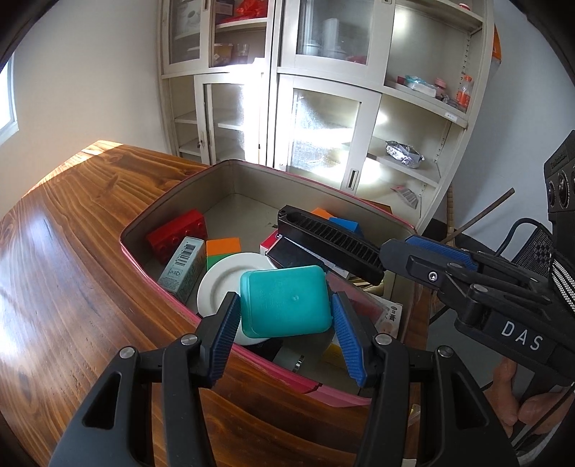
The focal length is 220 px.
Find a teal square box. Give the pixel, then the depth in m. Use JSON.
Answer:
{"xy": [285, 300], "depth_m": 0.116}

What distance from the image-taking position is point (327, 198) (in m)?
0.242

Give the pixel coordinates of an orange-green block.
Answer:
[222, 251]

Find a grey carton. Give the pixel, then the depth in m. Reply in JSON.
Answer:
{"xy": [181, 264], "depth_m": 0.182}

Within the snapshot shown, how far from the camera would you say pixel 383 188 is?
1.114m

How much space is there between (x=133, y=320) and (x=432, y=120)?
4.286 ft

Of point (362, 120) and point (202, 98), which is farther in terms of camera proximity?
point (202, 98)

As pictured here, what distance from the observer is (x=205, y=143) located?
1.201m

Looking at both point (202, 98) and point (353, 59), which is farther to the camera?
point (202, 98)

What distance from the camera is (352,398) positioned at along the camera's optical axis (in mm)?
94

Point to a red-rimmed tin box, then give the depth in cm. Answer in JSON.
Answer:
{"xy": [186, 183], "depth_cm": 22.6}

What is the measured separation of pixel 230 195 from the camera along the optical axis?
29.9 cm

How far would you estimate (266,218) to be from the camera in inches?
10.73

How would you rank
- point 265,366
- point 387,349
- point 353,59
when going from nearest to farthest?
point 387,349 → point 265,366 → point 353,59

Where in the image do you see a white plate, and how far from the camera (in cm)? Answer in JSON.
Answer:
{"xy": [226, 283], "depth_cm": 14.6}

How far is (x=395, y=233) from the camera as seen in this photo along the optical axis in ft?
0.707

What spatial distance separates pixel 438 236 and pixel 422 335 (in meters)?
1.248

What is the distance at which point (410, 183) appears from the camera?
3.636 feet

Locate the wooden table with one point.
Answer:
(65,251)

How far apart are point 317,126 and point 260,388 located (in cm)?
96.9

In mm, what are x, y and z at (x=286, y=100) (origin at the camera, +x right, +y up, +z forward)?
(11, 605, 820)

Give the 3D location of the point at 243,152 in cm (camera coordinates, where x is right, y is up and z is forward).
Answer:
(-22.8, 49.9, 117.8)

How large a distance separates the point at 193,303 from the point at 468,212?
4.849ft
